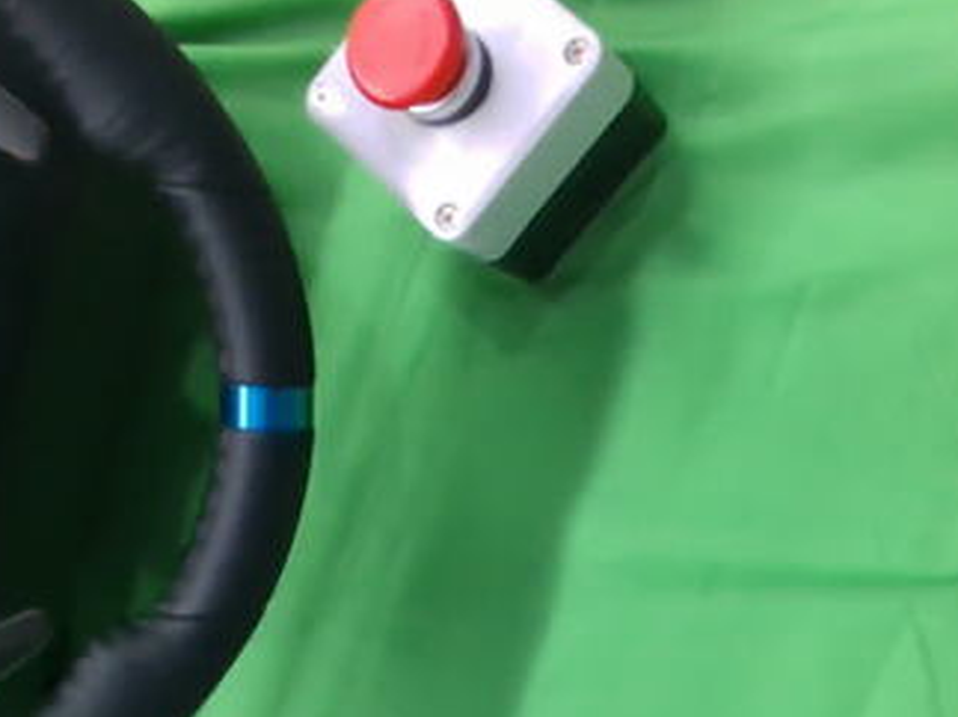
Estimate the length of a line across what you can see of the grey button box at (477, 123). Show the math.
True size ≈ 7.1 cm
Opposite edges: (407, 208), (571, 12)
Apparent size = sqrt((571 - 407)^2 + (208 - 12)^2) = 256 px
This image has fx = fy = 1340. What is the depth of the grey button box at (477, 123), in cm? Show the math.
Depth = focal length * true size / apparent size = 1340 * 7.1 / 256 = 37.2 cm
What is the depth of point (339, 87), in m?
0.402
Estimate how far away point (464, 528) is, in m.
0.449
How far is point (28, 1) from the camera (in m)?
0.347
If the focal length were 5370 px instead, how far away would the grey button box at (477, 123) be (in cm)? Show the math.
Depth = focal length * true size / apparent size = 5370 * 7.1 / 256 = 148.9 cm
